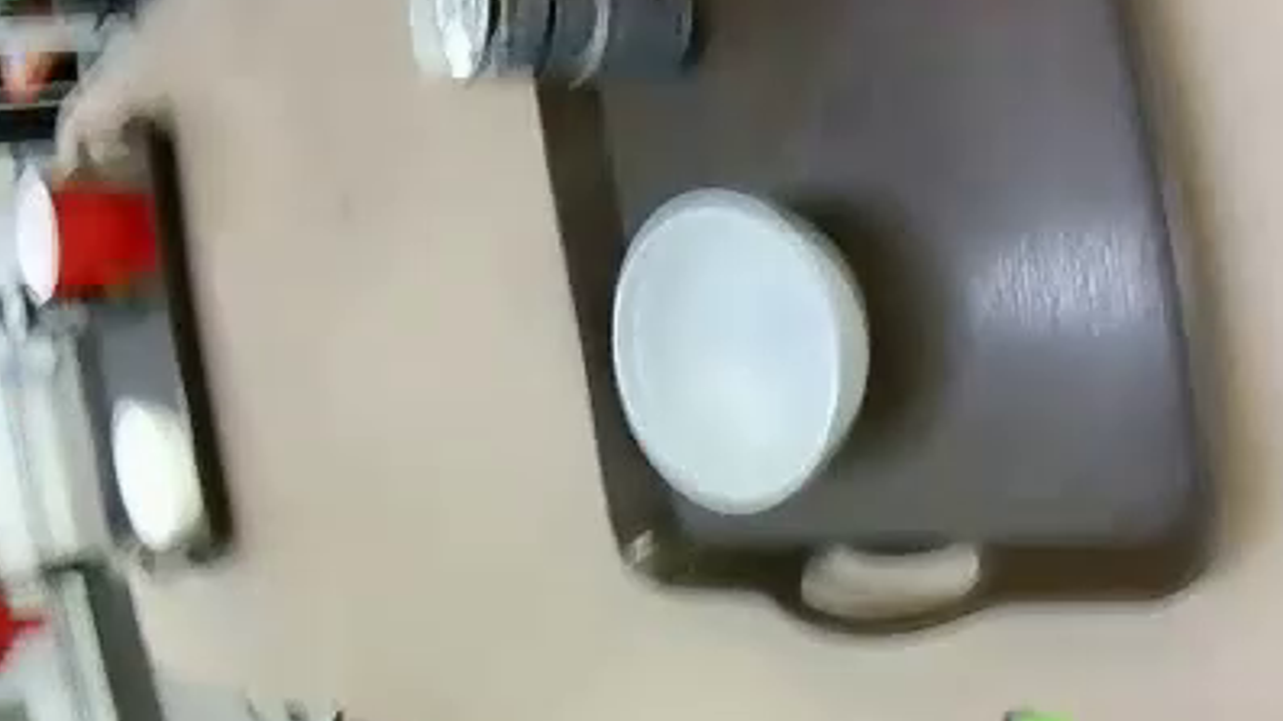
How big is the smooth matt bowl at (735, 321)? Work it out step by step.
Real size ~ 12.1 cm
Opposite edges: (740, 195), (740, 512)
Size in pixels = 512 - 195 = 317 px
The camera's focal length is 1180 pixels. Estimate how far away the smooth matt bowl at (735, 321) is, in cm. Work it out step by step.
Distance from the camera = focal length * real size / size in pixels = 1180 * 12.1 / 317 = 45.0 cm
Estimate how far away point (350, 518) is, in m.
0.788
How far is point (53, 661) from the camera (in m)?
4.047
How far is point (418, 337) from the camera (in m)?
0.688
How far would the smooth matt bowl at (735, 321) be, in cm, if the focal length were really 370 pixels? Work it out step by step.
Distance from the camera = focal length * real size / size in pixels = 370 * 12.1 / 317 = 14.1 cm
